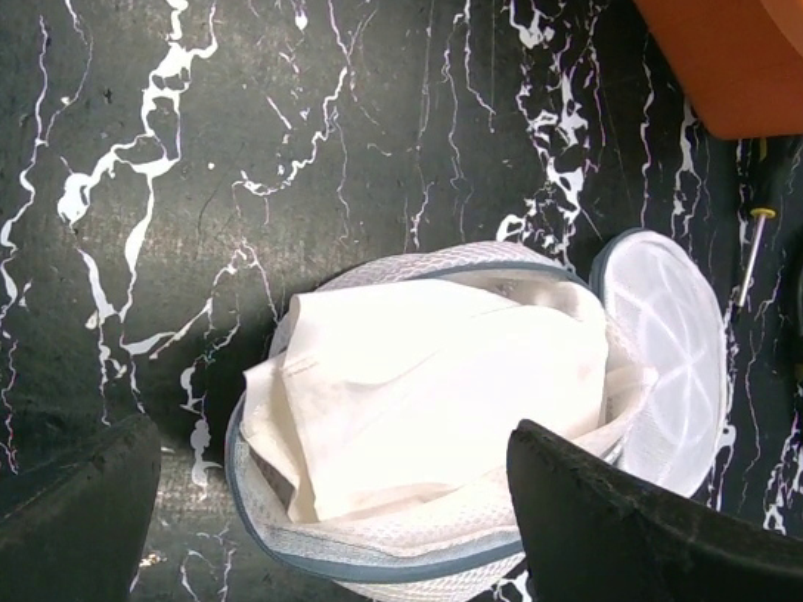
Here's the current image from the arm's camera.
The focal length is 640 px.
Prompt: Tell me how much farther the gripper must advance to line up with the orange bin located at x=781, y=74.
(A) 24 centimeters
(B) 40 centimeters
Response: (A)

Prompt: left or right for the orange bin located at x=781, y=74
(A) right
(B) left
Response: (A)

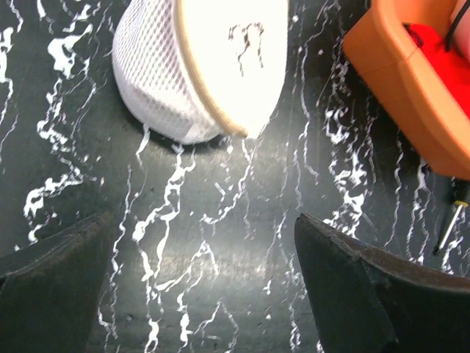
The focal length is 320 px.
Prompt: Tell me how much farther the gripper must advance to line up with the laundry bag located at x=200, y=54.
(A) 6 centimeters
(B) 11 centimeters
Response: (B)

Prompt: left or right for the screwdriver located at x=462, y=194
(A) right
(B) left
Response: (A)

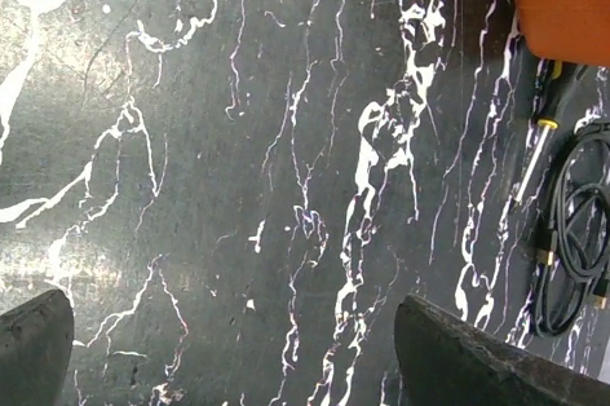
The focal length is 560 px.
Prompt: Tell me how much farther the gripper must advance to line up with the screwdriver located at x=564, y=75.
(A) 29 centimeters
(B) 46 centimeters
(C) 18 centimeters
Response: (A)

Prompt: left or right for the screwdriver located at x=564, y=75
(A) right
(B) left
Response: (A)

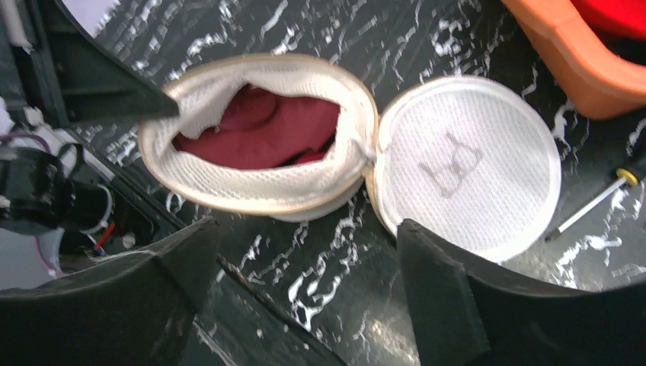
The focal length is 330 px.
Prompt: Tell me how much farther the gripper must advance to line up with the screwdriver located at x=631, y=173.
(A) 16 centimeters
(B) 30 centimeters
(C) 8 centimeters
(D) 4 centimeters
Response: (C)

Prompt: left or right for the screwdriver located at x=631, y=173
(A) right
(B) left
Response: (A)

